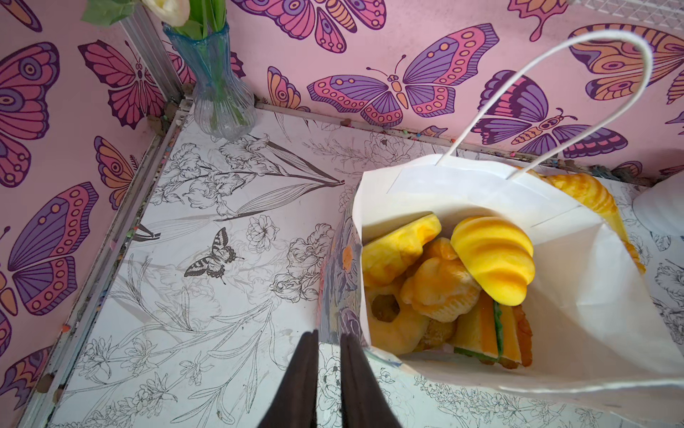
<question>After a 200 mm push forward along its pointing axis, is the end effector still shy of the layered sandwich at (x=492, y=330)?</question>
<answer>no</answer>
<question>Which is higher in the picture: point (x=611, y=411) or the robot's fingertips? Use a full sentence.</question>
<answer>In the picture, the robot's fingertips appear higher than point (x=611, y=411).</answer>
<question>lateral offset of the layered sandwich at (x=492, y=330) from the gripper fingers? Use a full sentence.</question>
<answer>The left/right displacement of the layered sandwich at (x=492, y=330) relative to the tool tip is 149 mm to the right.</answer>
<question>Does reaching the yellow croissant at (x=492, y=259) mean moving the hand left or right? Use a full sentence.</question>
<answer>The yellow croissant at (x=492, y=259) is positioned to the gripper's right.</answer>
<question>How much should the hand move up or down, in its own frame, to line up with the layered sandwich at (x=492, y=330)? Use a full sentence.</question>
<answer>For the arm to point straight at the layered sandwich at (x=492, y=330), its up/down shift in the end effector's frame is 108 mm down.</answer>
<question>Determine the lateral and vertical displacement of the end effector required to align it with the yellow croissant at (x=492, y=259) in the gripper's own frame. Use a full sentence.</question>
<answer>The in-plane displacement from the gripper axis to the yellow croissant at (x=492, y=259) amounts to 131 mm to the right and 36 mm down.</answer>
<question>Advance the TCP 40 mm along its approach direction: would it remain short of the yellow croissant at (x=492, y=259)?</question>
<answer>yes</answer>
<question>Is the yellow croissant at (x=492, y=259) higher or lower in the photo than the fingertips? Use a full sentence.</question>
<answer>The yellow croissant at (x=492, y=259) is higher in the photo.</answer>
